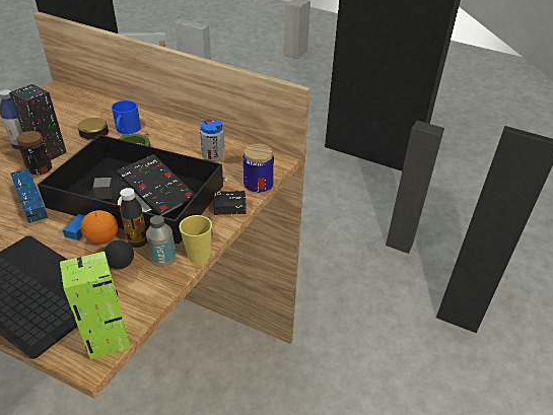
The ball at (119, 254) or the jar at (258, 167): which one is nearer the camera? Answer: the ball
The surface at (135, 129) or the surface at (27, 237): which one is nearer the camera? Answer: the surface at (27, 237)
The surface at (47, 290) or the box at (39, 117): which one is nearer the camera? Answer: the surface at (47, 290)
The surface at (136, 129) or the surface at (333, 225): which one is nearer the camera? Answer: the surface at (136, 129)
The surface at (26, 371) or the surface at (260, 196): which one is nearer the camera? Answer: the surface at (260, 196)
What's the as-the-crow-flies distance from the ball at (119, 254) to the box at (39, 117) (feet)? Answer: 1.8 ft
